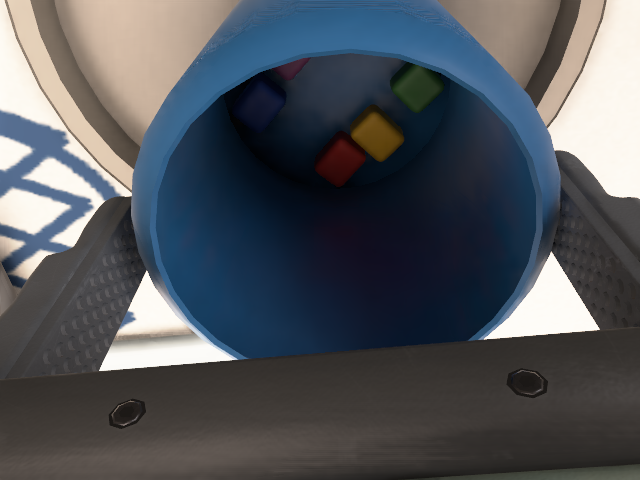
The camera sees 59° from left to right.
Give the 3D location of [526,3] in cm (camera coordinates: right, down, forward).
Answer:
(8.3, -9.5, 22.8)

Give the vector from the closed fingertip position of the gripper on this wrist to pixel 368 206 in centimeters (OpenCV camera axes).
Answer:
(1.7, -0.5, 8.6)

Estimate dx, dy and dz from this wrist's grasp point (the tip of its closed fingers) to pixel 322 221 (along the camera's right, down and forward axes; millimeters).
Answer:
(-3, 2, 78)

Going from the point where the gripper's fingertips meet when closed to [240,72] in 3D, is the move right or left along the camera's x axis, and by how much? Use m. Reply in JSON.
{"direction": "left", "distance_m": 0.020}

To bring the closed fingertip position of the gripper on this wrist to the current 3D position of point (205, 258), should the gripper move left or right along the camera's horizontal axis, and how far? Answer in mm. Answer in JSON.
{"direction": "left", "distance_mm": 40}

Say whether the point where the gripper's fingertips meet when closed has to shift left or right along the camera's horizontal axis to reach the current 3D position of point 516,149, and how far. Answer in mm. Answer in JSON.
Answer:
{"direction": "right", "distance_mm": 49}

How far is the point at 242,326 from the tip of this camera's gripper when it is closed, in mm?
46

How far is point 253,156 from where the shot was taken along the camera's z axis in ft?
0.848

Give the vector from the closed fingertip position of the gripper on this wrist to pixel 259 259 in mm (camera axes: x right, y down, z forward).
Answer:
(-26, 17, 39)

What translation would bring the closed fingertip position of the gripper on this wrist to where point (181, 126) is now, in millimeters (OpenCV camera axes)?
(-33, -14, -44)

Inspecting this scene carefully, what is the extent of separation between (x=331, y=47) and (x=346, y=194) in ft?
0.504

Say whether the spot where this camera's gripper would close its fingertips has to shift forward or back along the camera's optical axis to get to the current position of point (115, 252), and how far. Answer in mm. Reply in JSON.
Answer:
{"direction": "back", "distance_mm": 20}

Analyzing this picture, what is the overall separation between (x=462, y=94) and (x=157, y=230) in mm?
133

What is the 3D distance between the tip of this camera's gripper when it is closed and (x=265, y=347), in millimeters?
47

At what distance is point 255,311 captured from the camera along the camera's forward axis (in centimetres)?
17.9

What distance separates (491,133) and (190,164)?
98mm

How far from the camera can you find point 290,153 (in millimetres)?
260

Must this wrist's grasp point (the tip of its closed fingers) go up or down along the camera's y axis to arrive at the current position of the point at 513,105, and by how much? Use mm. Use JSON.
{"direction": "up", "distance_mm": 18}

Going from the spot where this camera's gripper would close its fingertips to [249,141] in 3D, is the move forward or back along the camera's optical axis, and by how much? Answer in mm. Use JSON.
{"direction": "forward", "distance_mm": 93}

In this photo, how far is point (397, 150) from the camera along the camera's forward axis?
258 millimetres
